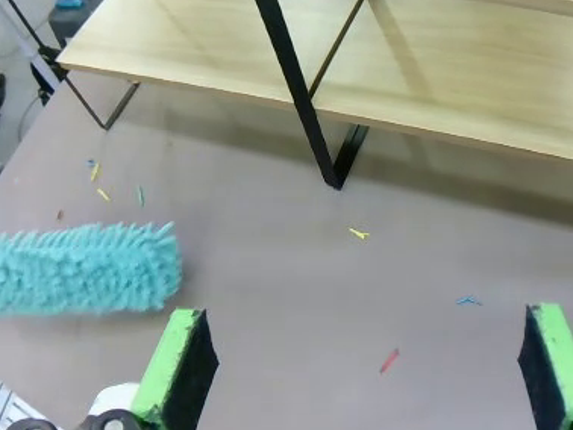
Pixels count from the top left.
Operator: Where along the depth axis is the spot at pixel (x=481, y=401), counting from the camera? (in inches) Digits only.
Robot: 20.5
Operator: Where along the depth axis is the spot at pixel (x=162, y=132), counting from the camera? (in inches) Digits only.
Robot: 32.2
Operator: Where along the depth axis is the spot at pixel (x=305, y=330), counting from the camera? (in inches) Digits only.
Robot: 24.1
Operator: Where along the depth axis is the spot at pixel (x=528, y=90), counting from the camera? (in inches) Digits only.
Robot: 19.3
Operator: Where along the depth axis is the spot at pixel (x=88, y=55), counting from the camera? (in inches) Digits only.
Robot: 27.7
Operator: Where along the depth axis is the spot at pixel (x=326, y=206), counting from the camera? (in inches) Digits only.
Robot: 26.7
